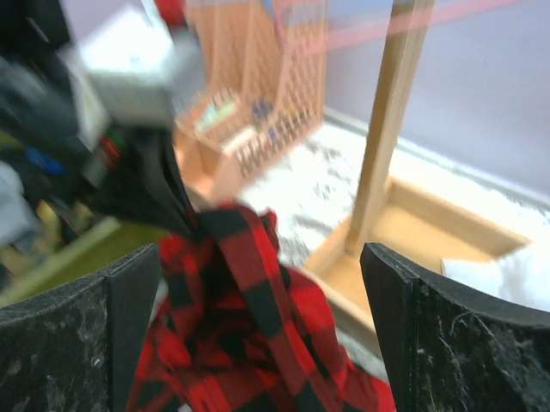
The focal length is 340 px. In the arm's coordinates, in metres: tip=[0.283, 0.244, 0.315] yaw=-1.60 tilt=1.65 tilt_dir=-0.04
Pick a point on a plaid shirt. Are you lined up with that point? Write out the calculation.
Plaid shirt: pixel (241, 339)
Going straight down, the gripper lands at: (278, 364)
Offset right in the image ≈ -0.042 m
Offset up in the image ≈ 0.058 m
Image right, in the arm's axes = (cos(yaw), sin(yaw)) = (cos(-1.60), sin(-1.60)) = (-0.029, -1.000)
Image up, in the arm's axes = (-sin(yaw), cos(yaw)) = (1.000, -0.029)
Move = offset right · image right + offset up · image up = -0.042 · (-0.029, -1.000) + 0.058 · (1.000, -0.029) = (0.059, 0.040) m
New position = tip + move = (0.283, 0.244) + (0.059, 0.040) = (0.342, 0.284) m
Distance to move = √(0.059² + 0.040²) = 0.071 m
Lined up (within 0.02 m)? 0.071 ≥ 0.02, so no
